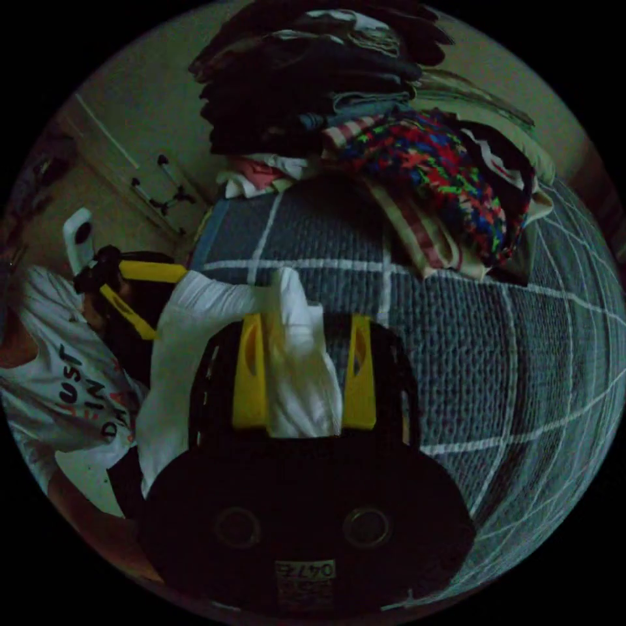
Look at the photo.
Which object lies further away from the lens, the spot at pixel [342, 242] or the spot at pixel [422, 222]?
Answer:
the spot at pixel [342, 242]
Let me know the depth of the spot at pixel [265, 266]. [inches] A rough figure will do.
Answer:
9 inches
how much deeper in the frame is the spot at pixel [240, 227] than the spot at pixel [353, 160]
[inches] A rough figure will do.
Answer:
4 inches
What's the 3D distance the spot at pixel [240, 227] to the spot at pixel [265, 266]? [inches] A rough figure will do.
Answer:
4 inches
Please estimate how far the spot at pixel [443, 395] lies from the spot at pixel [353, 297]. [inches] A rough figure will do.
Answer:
6 inches
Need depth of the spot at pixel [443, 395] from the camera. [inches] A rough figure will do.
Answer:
6 inches
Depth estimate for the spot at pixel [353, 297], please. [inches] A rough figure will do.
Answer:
8 inches
